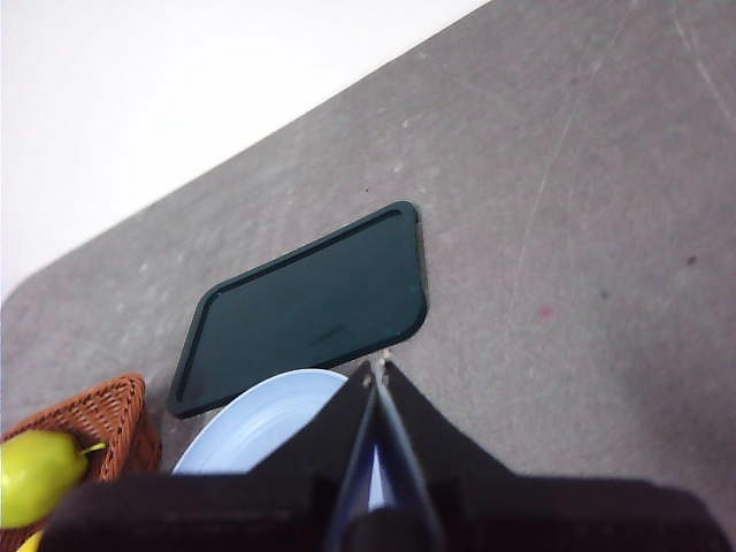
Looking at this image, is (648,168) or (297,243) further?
(297,243)

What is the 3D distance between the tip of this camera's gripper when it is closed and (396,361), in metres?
0.26

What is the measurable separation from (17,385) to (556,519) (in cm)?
85.1

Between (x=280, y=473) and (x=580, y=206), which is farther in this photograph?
(x=580, y=206)

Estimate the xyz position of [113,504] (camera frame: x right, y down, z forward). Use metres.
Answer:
(-0.027, 0.024, 0.054)

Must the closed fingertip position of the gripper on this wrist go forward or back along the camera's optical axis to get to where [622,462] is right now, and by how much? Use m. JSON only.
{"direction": "forward", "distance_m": 0.141}

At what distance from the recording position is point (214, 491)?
0.06 meters

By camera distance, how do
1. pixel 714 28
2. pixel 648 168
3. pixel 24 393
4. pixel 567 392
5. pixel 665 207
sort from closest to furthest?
pixel 567 392, pixel 665 207, pixel 648 168, pixel 714 28, pixel 24 393

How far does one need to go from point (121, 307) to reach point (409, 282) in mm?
465

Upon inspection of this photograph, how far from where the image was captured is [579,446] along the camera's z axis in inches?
11.04

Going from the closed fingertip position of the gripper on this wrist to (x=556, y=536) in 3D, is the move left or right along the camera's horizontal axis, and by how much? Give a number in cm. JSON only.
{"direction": "right", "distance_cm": 1.7}

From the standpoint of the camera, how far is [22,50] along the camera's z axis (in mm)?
725

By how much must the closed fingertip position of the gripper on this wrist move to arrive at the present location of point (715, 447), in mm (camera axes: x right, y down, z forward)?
(160, 53, 124)

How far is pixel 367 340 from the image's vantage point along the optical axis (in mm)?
403

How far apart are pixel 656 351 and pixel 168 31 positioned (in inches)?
28.39

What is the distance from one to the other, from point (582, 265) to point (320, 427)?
0.30 meters

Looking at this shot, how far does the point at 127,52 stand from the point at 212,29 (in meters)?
0.13

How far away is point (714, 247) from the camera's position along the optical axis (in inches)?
12.16

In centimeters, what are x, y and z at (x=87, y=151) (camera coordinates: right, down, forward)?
(-46.5, -19.8, 83.8)

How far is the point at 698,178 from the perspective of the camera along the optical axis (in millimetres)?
346

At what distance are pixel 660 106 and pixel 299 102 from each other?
1.750ft

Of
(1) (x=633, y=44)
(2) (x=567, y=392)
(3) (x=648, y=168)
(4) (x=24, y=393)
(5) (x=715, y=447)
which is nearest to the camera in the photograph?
(5) (x=715, y=447)

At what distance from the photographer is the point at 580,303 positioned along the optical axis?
0.33 meters

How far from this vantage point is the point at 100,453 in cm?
48.3

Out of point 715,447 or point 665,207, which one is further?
point 665,207

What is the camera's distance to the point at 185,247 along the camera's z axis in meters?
0.71

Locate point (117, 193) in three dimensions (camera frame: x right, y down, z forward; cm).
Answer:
(-44.6, -13.9, 89.7)
